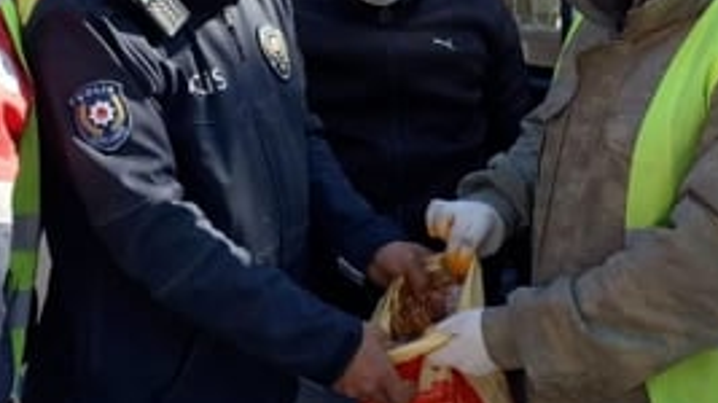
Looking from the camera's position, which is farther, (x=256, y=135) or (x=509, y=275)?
(x=509, y=275)

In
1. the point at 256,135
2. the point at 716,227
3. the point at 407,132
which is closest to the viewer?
the point at 716,227

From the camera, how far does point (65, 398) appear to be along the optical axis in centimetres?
208

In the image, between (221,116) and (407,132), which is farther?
(407,132)

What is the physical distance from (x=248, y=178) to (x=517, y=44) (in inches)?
36.0

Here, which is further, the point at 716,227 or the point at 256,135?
the point at 256,135

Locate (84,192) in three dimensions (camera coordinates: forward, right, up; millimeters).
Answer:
(1970, -422, 15)

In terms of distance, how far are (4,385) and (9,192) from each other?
0.96 ft

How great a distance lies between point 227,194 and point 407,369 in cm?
47

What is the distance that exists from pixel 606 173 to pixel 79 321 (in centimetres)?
86

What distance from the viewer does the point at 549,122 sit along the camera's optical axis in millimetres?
2156

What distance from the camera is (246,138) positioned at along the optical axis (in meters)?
2.11

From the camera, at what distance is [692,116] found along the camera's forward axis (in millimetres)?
1879

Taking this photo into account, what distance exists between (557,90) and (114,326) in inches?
32.2

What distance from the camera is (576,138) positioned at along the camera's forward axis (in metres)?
2.05

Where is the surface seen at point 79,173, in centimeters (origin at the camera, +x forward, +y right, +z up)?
(196, -43, 4)

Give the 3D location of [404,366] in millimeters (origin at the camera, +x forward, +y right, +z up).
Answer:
(2266, 79, -286)

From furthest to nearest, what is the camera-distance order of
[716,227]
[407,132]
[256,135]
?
[407,132] → [256,135] → [716,227]

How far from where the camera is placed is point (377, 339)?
7.29ft

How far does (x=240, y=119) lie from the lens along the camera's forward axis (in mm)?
2106

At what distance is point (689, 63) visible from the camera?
189 cm

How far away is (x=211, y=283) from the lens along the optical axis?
1990 millimetres

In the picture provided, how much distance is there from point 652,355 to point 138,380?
79 centimetres
